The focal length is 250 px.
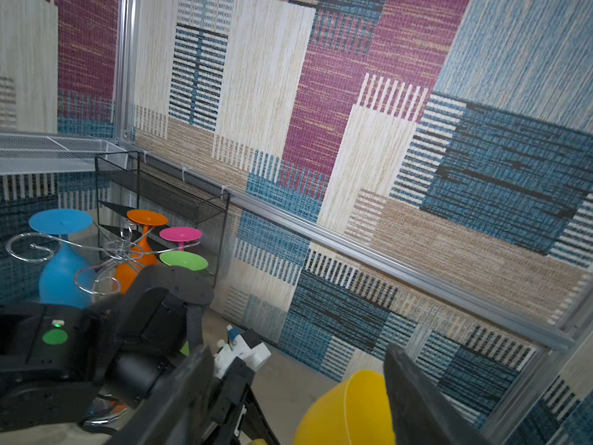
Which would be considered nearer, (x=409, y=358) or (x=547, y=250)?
(x=409, y=358)

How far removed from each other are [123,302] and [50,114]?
662mm

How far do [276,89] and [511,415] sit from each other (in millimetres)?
896

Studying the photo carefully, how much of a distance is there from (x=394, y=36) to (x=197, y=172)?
552 millimetres

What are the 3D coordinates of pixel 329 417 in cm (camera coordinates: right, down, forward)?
(2.3, 12.4, 17.2)

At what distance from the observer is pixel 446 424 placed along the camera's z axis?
61mm

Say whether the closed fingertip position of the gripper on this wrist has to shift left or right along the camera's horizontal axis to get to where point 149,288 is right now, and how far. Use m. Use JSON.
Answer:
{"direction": "left", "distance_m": 0.121}

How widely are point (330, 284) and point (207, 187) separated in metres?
0.41

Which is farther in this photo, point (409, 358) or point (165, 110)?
point (165, 110)

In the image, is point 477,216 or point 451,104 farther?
point 477,216

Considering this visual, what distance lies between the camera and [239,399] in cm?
24.3

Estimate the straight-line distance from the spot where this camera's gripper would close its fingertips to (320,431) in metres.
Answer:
0.11

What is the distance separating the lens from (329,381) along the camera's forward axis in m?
0.71

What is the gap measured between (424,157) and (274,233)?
0.41m

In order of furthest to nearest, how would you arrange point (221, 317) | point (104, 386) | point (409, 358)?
1. point (221, 317)
2. point (104, 386)
3. point (409, 358)

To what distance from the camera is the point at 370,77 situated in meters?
0.52

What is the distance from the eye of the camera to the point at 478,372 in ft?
2.00

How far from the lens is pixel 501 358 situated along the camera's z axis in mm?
584

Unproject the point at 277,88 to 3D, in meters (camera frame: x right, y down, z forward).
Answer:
(-0.046, -0.298, 0.590)

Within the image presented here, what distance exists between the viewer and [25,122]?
56.8 cm

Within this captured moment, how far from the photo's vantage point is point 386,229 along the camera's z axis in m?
0.60

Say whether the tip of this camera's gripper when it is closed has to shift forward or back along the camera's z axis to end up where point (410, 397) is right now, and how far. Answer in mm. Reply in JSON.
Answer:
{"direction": "back", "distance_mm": 21}

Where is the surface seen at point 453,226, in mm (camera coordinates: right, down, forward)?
(343, 8, 547)

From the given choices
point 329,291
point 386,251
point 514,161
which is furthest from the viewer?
point 329,291

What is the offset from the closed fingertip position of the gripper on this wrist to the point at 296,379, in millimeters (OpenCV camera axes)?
(1, 347, 586)

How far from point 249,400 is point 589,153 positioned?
67.3 centimetres

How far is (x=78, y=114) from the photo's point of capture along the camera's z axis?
654 millimetres
